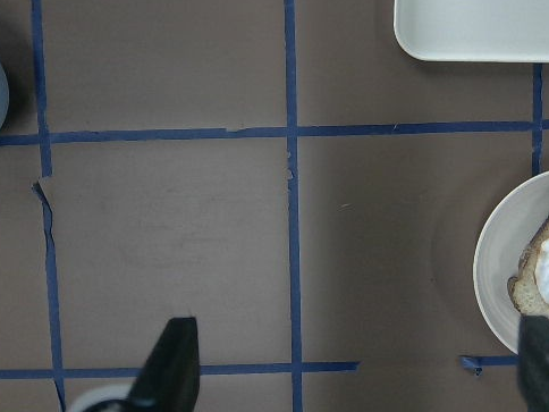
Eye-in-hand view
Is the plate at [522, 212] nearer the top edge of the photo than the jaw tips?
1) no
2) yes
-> 2) yes
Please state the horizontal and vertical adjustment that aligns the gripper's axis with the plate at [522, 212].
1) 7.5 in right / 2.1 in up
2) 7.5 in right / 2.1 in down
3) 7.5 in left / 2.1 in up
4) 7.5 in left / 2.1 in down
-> 2) 7.5 in right / 2.1 in down
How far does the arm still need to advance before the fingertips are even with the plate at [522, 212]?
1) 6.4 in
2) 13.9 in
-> 2) 13.9 in
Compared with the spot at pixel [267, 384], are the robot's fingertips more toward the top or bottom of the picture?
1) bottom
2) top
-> 2) top
